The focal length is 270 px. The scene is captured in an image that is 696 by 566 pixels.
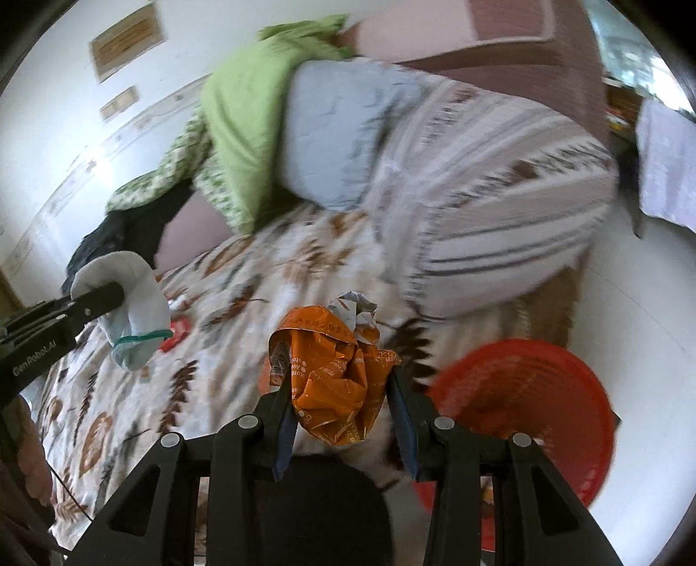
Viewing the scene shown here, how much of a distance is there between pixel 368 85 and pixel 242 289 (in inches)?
18.69

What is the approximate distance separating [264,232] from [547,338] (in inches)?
26.32

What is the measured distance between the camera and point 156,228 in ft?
2.277

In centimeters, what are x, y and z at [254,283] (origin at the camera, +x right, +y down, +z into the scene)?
(-16.7, -3.1, 48.5)

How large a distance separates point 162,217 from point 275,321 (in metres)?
0.660

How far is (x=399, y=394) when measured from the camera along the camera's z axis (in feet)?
0.312

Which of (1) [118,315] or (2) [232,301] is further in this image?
(2) [232,301]

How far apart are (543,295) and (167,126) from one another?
1.254 metres

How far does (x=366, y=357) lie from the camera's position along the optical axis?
109 mm

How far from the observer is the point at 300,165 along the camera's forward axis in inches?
23.09

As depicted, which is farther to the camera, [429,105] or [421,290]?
[429,105]

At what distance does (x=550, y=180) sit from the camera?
6.94 inches

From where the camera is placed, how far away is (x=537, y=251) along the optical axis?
20.5 cm

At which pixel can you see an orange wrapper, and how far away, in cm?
[335, 370], 10.1 cm

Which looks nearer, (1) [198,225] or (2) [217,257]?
(2) [217,257]

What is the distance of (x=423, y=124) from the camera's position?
0.394 meters

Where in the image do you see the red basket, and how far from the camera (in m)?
[535,392], 0.245 m

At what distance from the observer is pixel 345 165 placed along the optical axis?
528mm

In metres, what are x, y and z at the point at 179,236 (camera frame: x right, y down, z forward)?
(-0.519, -0.201, 0.716)
